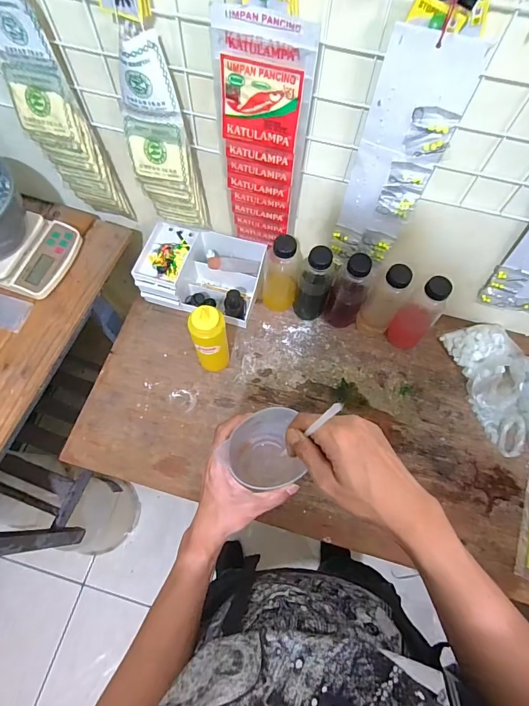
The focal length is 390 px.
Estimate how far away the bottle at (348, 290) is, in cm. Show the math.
Edges: (360, 252), (337, 327)
Actual span ≈ 15.1 cm
Span in the image = √((360 - 337)² + (327 - 252)²) = 78 px
Depth = focal length × actual span / span in the image = 390 × 15.1 / 78 = 75.5 cm
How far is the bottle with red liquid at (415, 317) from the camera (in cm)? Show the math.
Edges: (447, 278), (393, 346)
Actual span ≈ 16.2 cm
Span in the image = √((447 - 393)² + (346 - 278)²) = 87 px
Depth = focal length × actual span / span in the image = 390 × 16.2 / 87 = 72.6 cm
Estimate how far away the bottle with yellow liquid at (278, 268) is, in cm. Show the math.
Edges: (285, 234), (276, 312)
Actual span ≈ 15.2 cm
Span in the image = √((285 - 276)² + (312 - 234)²) = 79 px
Depth = focal length × actual span / span in the image = 390 × 15.2 / 79 = 75.0 cm
